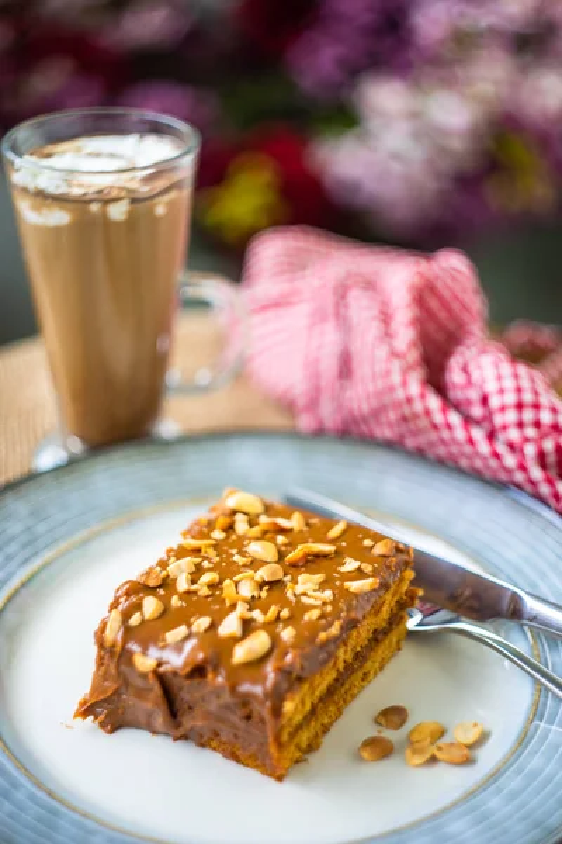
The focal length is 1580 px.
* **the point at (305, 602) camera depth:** 482 mm
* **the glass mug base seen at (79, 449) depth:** 629 mm
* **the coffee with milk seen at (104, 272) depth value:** 581 mm
